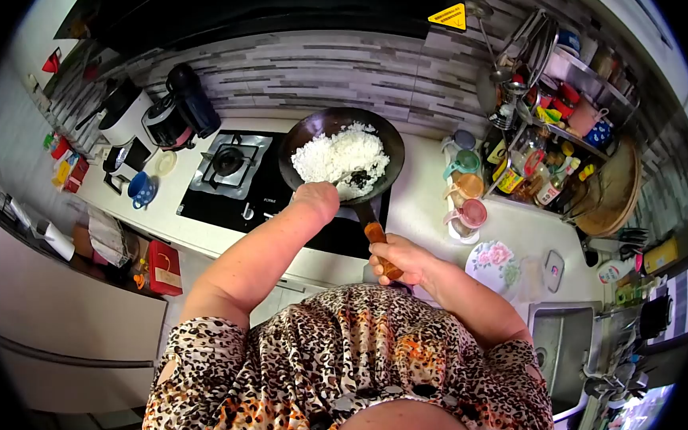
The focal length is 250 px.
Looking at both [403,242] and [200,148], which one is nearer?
[403,242]

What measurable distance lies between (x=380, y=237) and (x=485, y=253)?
1.378ft

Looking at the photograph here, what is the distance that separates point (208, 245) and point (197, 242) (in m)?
0.052

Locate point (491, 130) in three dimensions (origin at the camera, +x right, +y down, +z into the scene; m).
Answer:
(0.549, -0.311, 0.750)

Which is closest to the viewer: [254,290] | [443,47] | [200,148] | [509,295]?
[254,290]

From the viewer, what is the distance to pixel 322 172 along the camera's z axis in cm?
68.1

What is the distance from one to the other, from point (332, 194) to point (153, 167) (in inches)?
36.72

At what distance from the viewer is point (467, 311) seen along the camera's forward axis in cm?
33.7

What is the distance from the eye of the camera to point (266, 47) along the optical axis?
62.2 centimetres

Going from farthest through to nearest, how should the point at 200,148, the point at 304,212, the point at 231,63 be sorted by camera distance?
1. the point at 200,148
2. the point at 231,63
3. the point at 304,212

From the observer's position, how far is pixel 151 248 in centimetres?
121.8

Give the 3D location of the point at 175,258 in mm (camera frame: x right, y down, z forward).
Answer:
(-1174, 307, 1390)

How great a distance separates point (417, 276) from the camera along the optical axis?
379 millimetres

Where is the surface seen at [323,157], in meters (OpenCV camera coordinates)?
(-0.060, -0.168, 0.700)

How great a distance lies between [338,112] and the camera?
0.713m

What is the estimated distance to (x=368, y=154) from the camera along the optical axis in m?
0.663

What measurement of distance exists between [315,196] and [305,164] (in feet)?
0.918

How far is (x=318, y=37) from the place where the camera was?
22.72 inches

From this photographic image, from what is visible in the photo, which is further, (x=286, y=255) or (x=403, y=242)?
(x=403, y=242)

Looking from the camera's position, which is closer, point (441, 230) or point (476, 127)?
point (441, 230)

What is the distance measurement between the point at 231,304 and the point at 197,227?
0.557 meters

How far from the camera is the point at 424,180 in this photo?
2.529 ft

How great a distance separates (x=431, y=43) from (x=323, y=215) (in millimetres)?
544
